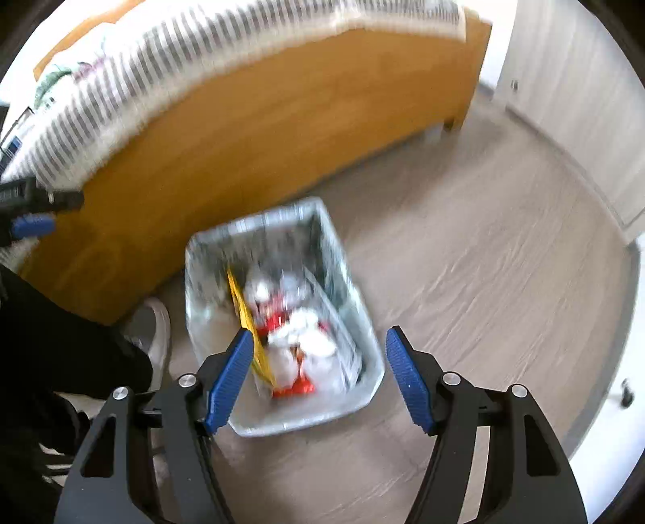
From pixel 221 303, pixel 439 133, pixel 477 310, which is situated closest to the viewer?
pixel 221 303

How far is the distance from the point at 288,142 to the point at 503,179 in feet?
1.94

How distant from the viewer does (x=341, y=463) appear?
324mm

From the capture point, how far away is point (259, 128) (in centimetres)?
29.9

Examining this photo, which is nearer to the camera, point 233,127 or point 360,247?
point 233,127

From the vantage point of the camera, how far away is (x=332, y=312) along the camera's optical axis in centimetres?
35.5

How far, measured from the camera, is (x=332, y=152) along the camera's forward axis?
43.4 cm

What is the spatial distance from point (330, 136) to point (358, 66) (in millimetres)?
141

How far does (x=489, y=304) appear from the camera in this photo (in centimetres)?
40.7

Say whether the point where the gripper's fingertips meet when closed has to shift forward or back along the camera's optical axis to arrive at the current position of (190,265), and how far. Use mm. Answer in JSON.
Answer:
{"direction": "forward", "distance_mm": 156}

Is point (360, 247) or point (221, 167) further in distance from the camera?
point (360, 247)

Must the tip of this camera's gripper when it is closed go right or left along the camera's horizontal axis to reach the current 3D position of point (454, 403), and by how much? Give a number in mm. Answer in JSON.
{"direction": "right", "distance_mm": 41}

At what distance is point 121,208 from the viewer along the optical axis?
0.25 metres

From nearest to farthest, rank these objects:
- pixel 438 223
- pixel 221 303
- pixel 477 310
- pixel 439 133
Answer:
pixel 221 303 < pixel 477 310 < pixel 438 223 < pixel 439 133

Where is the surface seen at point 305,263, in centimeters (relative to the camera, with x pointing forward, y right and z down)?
(40.3, -2.5, -0.8)

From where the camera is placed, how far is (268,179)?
398 millimetres

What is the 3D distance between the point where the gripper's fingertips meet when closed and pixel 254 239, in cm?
23.1

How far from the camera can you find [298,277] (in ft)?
1.32

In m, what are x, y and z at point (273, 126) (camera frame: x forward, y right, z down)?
(0.309, -0.068, -0.202)

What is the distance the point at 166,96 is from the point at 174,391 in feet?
0.94

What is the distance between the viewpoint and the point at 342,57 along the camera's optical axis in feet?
0.86

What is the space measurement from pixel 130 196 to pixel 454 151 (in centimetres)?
74.5

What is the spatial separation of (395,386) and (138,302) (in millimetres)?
537

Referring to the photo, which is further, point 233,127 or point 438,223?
point 438,223

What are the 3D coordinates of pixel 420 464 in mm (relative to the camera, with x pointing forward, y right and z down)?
(306, 174, 346)

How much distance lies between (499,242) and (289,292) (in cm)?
46.9

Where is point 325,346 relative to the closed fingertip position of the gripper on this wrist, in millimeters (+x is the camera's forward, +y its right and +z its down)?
(223, 5, 78)
